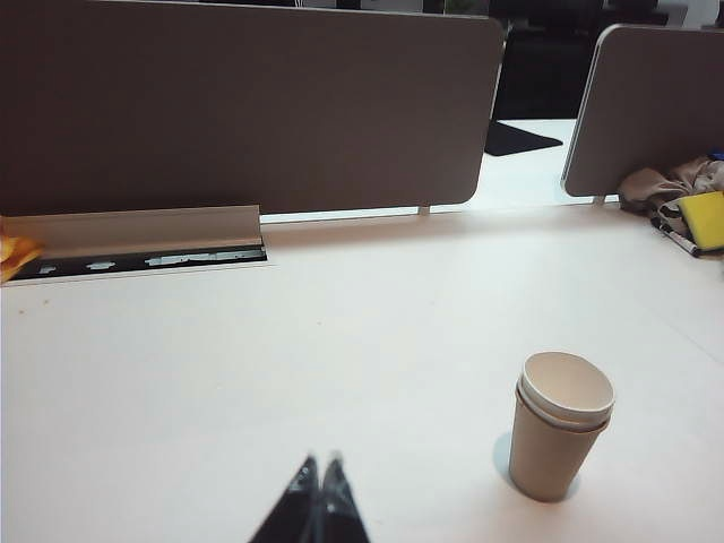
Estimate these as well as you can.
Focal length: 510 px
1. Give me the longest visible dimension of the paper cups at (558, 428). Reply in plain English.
close to 131 mm
